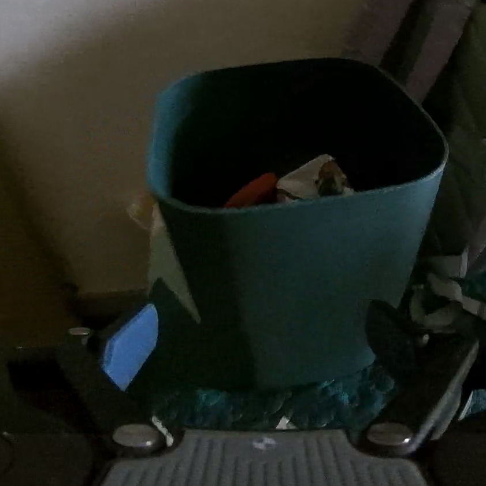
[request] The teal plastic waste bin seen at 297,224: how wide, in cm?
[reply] 19
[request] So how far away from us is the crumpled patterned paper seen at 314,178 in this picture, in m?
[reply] 0.49
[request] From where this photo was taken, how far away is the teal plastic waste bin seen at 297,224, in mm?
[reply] 269
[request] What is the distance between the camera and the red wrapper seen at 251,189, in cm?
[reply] 48
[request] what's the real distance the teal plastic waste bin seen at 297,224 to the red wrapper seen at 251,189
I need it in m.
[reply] 0.22
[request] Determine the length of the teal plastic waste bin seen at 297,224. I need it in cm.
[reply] 34
